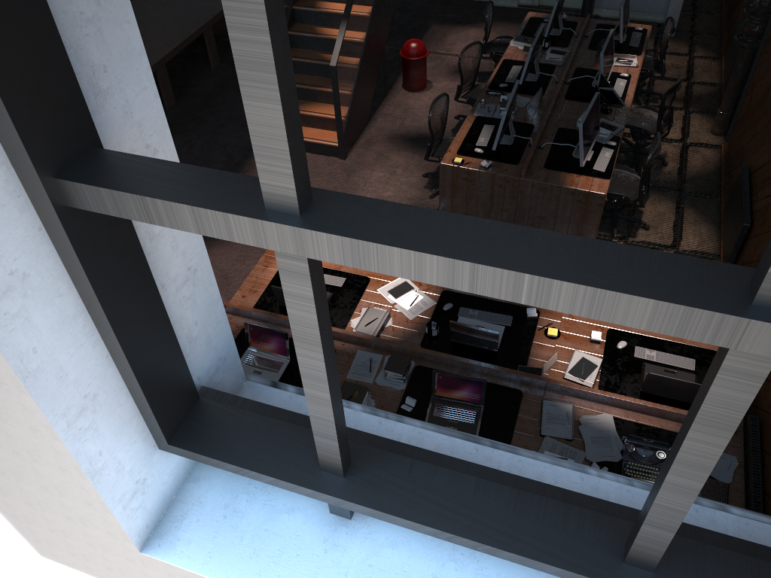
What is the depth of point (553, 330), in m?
5.37
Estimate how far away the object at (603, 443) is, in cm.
463.4
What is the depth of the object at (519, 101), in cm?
801.9
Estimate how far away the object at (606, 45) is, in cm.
859.9
